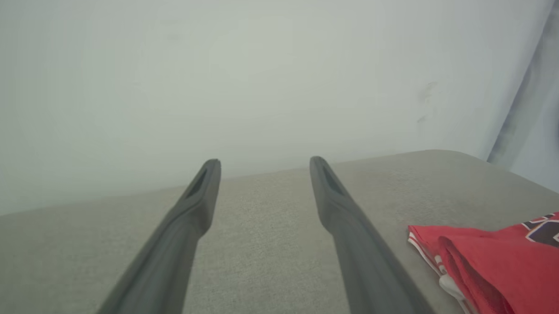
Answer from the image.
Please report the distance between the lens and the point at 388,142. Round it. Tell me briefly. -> Measured from the camera, the point at 388,142 is 76 centimeters away.
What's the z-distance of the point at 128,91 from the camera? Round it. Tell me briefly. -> The point at 128,91 has a depth from the camera of 46 centimeters.
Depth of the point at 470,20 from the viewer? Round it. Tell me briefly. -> From the viewpoint of this photo, the point at 470,20 is 66 centimeters away.
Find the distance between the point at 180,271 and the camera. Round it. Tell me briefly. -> From the lens, the point at 180,271 is about 7 centimeters away.
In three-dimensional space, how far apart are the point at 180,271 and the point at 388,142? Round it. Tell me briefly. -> A string stretched from the point at 180,271 to the point at 388,142 would measure 80 centimeters.
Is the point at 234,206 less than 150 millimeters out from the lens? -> No.
